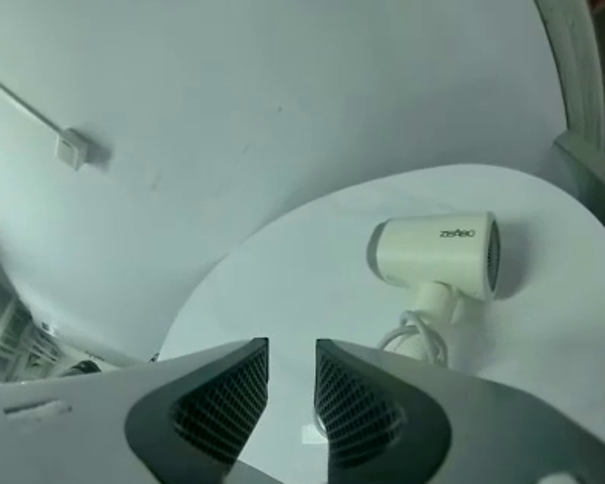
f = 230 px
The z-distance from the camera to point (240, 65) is 31.7 cm.
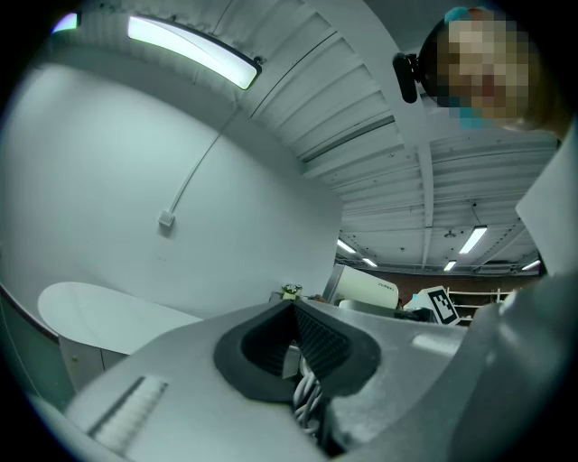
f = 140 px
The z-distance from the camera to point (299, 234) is 125.2 cm.
